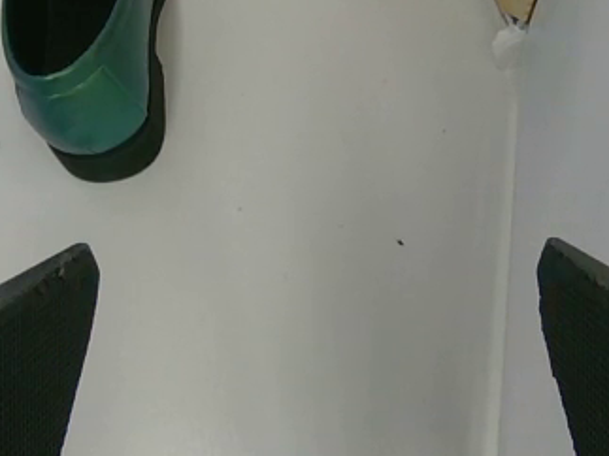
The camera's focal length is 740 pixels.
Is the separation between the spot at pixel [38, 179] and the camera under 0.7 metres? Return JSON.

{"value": true}

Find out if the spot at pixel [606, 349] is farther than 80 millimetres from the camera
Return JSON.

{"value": true}

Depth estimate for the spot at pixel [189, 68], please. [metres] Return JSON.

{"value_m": 0.511}

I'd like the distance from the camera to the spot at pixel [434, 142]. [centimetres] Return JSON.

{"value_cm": 48.1}

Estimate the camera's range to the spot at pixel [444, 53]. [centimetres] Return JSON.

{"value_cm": 50.1}

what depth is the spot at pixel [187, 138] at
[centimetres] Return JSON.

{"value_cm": 49.5}

